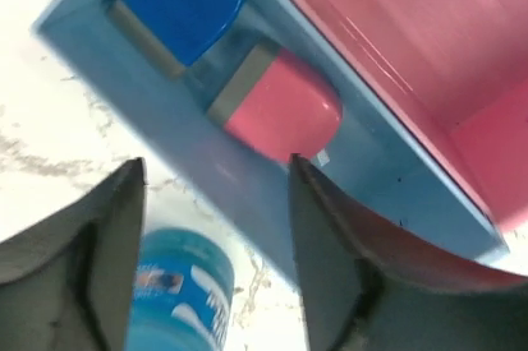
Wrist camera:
need to line the fingers up with the light blue bin at (380, 165), which way, left or right?
A) left
B) right
B) right
How far does the hand need to go straight ahead to be even with the blue eraser at (183, 0)?
A) 16.3 cm
B) 30.4 cm
C) 8.7 cm
C) 8.7 cm
how far left-right is the pink eraser at (278, 105) relative to the hand
A) right by 2.6 cm
B) left by 2.6 cm
A) right by 2.6 cm
How far ahead of your fingertips is the pink eraser at (278, 105), counting only the way the gripper faces?
A) 2.5 cm
B) 3.8 cm
C) 8.7 cm
D) 5.7 cm
D) 5.7 cm
Looking at this frame, should the TCP go left to align with the blue eraser at (183, 0)?
A) Yes
B) No
A) Yes
With 7 cm more along my pointing direction, would I still be short of the light blue bin at (380, 165)?
A) No
B) Yes
A) No
